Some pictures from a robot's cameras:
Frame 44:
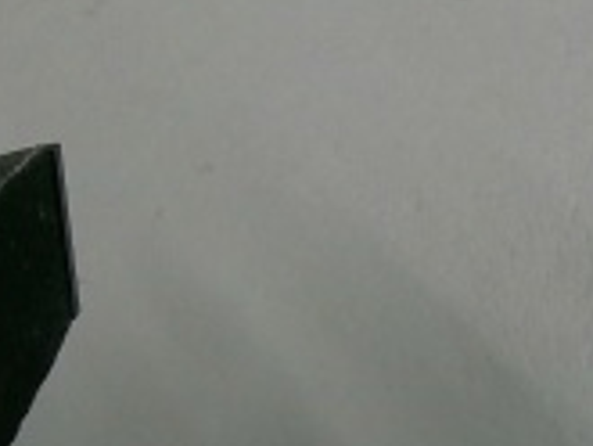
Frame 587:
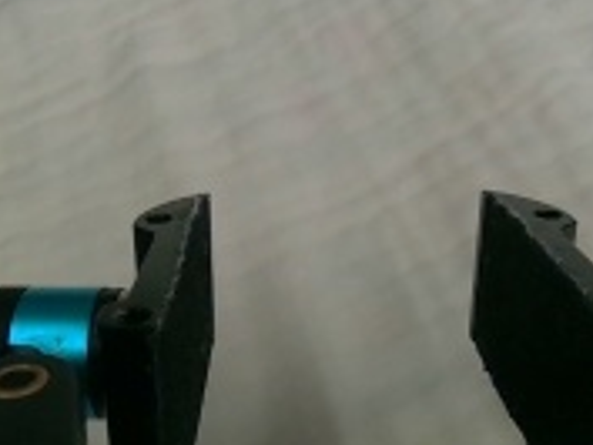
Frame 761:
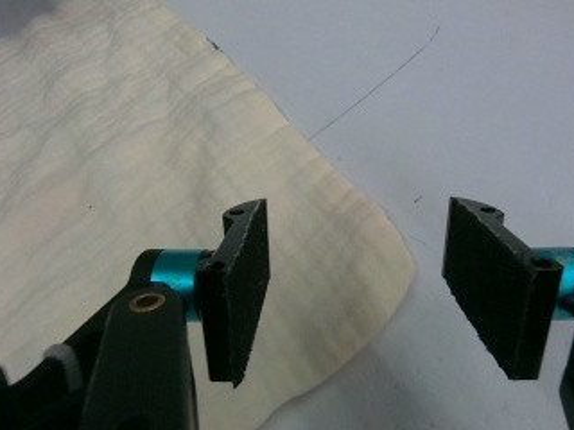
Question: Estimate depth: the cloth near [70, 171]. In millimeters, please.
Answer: 197 millimetres

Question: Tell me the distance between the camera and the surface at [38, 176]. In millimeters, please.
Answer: 200 millimetres

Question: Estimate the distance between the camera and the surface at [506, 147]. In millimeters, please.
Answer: 153 millimetres

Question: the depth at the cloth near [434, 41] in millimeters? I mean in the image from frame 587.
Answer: 172 millimetres

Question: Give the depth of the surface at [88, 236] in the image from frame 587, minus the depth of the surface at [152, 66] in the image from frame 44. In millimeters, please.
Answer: -37 millimetres

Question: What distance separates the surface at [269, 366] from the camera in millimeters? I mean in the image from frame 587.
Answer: 132 millimetres

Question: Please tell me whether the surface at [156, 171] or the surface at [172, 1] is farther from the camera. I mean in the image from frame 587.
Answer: the surface at [172, 1]

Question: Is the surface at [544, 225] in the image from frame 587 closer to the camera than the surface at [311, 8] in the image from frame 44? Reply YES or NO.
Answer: YES

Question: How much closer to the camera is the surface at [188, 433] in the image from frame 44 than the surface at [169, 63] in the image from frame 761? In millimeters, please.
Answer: 84 millimetres

